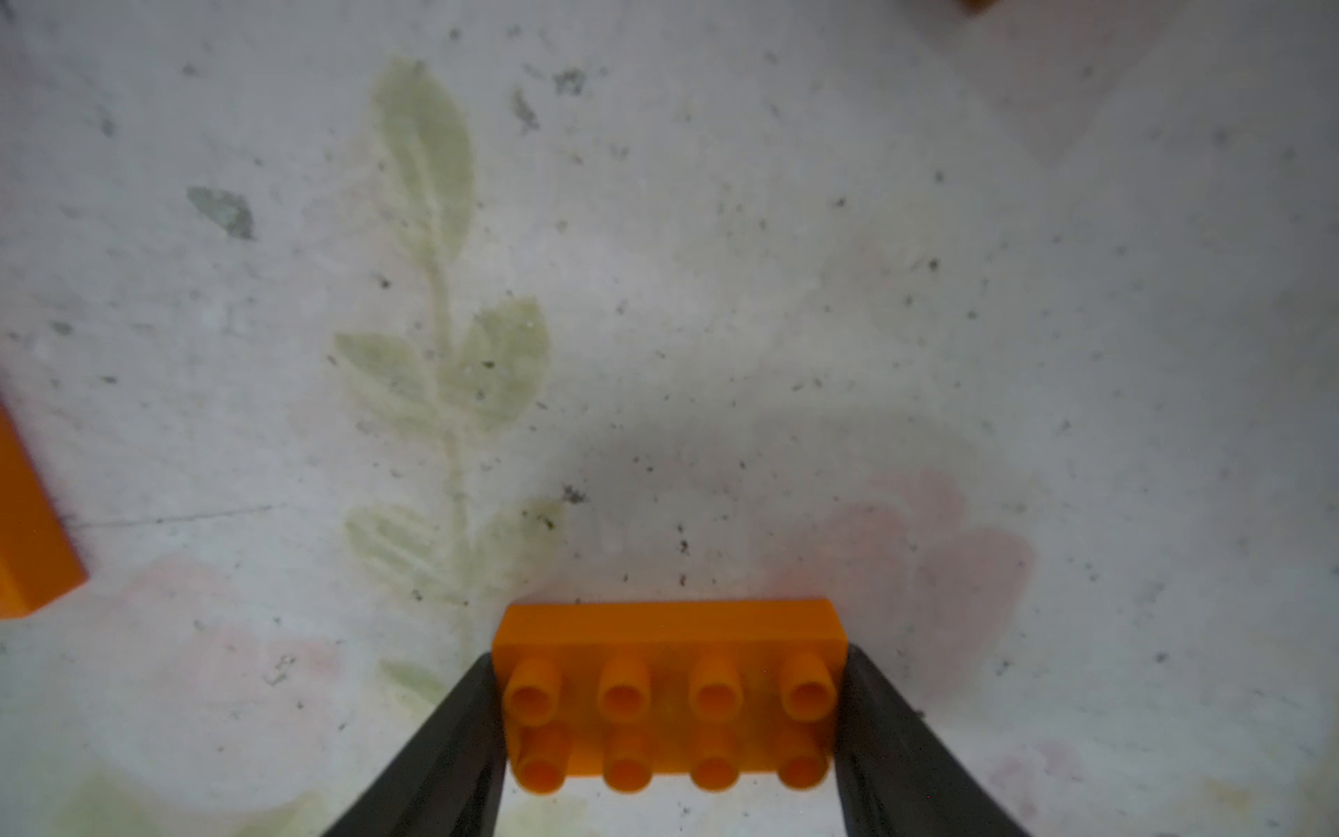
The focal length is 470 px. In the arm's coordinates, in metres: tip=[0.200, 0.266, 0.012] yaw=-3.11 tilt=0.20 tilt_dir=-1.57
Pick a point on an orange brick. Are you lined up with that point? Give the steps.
Orange brick: at (666, 724)
Spot straight below the gripper: (666, 677)
Gap right in the image ≈ 0.000 m
Gap up in the image ≈ -0.003 m
Image right, in the arm's axes = (cos(yaw), sin(yaw)) = (cos(-3.11), sin(-3.11)) = (-1.000, -0.032)
Image up, in the arm's axes = (-sin(yaw), cos(yaw)) = (0.032, -1.000)
Move = gap right * image right + gap up * image up = 0.000 * (-1.000, -0.032) + (-0.003) * (0.032, -1.000) = (0.000, 0.003) m
New position = tip + move = (0.200, 0.266) + (0.000, 0.003) = (0.200, 0.269) m
Length of the move = sqrt(0.000^2 + 0.003^2) = 0.003 m
Lined up (within 0.02 m)? 0.003 < 0.02, so yes
